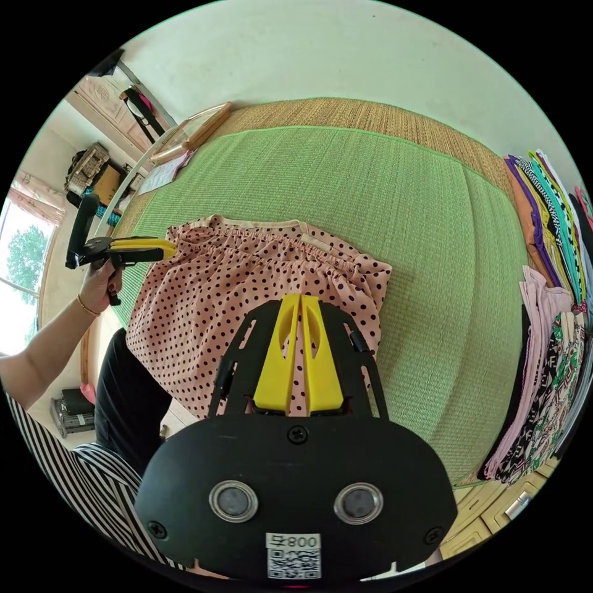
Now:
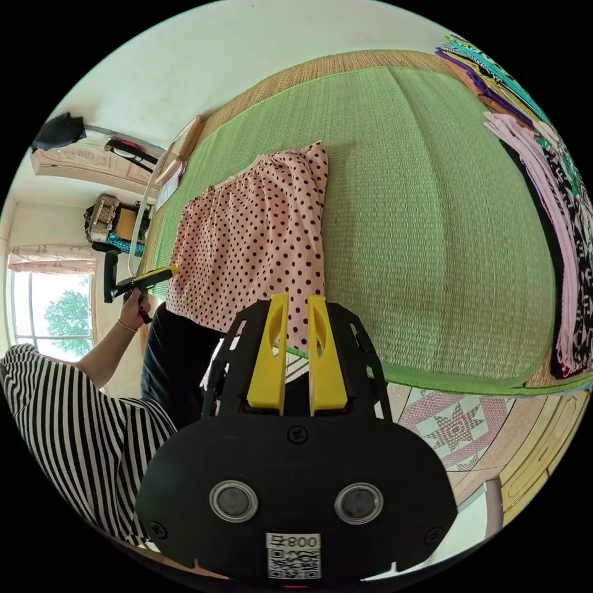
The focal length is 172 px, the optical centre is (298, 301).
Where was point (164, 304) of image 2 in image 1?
[124, 333]
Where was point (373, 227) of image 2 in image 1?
[398, 389]
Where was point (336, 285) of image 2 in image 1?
hidden
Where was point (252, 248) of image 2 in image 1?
hidden
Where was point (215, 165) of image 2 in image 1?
[228, 183]
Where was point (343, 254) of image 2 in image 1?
hidden
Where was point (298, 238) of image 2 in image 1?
hidden
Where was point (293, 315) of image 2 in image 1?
hidden
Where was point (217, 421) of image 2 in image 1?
on the gripper
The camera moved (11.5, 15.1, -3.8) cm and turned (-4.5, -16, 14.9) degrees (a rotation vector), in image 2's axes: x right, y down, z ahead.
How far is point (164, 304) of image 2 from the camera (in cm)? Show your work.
In image 1: (124, 333)
Lens distortion: too large to triangulate
Estimated depth ≈ 46.4 cm
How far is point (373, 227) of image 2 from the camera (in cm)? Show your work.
In image 1: (398, 389)
Lens distortion: too large to triangulate
Estimated depth ≈ 19.0 cm
